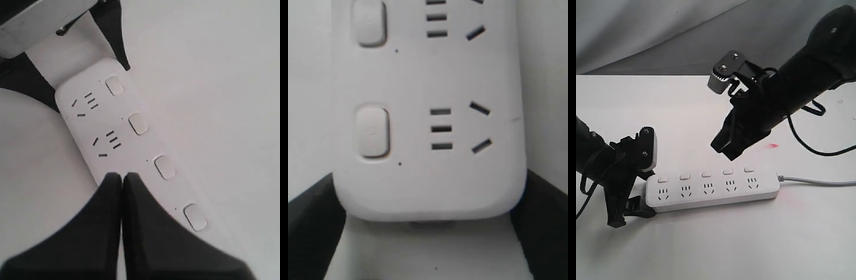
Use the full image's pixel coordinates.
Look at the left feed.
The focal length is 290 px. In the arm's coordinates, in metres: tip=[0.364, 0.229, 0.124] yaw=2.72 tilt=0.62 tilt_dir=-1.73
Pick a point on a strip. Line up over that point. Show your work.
Strip: at (107, 116)
Going straight down, the gripper lands at: (146, 202)
Offset right in the picture ≈ -0.030 m
Offset up in the picture ≈ 0.071 m
Picture right, in the arm's axes = (cos(yaw), sin(yaw)) = (cos(2.72), sin(2.72)) = (-0.912, 0.409)
Picture up, in the arm's axes = (-sin(yaw), cos(yaw)) = (-0.409, -0.912)
Move = offset right · picture right + offset up · picture up = -0.030 · (-0.912, 0.409) + 0.071 · (-0.409, -0.912) = (-0.002, -0.077) m
Target = tip + move = (0.364, 0.229) + (-0.002, -0.077) = (0.362, 0.152) m
Length of the move = √((-0.002)² + (-0.077)²) = 0.077 m
Already lined up (within 0.02 m)? 0.077 ≥ 0.02, so no
